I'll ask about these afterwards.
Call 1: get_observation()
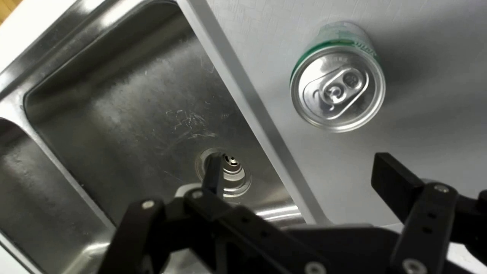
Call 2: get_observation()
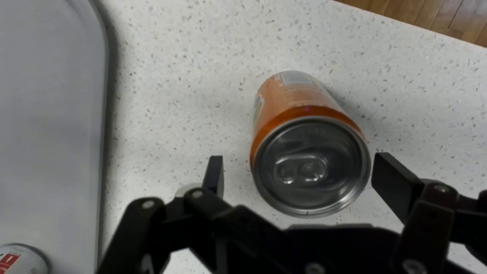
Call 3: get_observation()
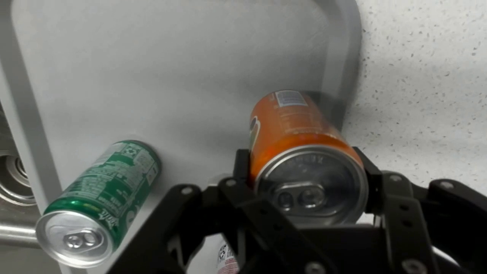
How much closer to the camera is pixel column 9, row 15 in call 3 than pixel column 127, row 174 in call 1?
15.2 inches
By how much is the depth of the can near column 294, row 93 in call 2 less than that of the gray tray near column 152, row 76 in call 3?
4.0 inches
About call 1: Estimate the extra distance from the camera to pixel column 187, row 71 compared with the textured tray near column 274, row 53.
roughly 7.5 inches
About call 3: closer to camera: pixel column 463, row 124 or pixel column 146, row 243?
pixel column 146, row 243
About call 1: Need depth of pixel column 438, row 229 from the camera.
roughly 3.2 inches
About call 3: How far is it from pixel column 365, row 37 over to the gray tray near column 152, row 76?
roughly 7.3 inches
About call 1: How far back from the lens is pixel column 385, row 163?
roughly 5.7 inches
